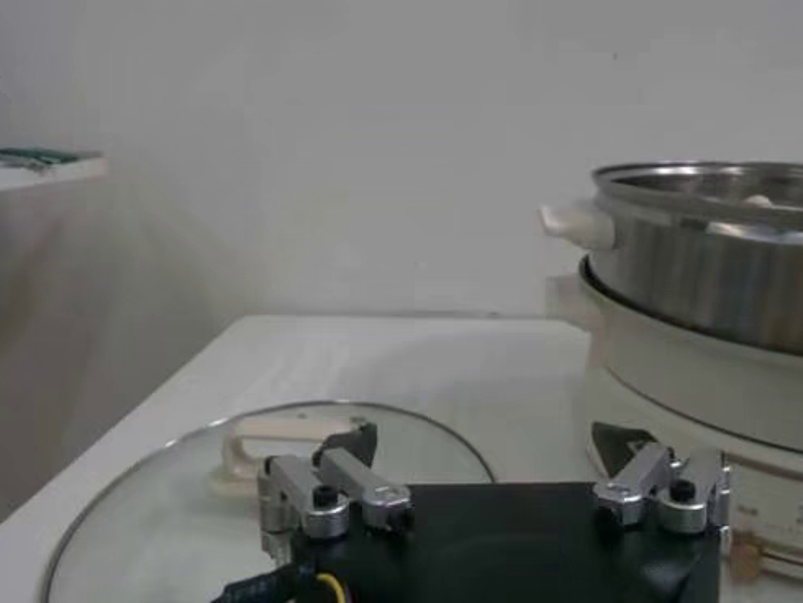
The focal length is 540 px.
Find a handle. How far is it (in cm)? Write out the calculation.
Pixel: (576, 223)
Edge pixels: (543, 225), (613, 225)
Apparent span = 613 - 543 = 70 px
True span ≈ 4.6 cm
Depth = focal length · true span / apparent span = 540 · 4.6 / 70 = 35.5 cm
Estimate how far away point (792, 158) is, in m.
0.639
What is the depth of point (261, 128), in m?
0.656
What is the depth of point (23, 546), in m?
0.344
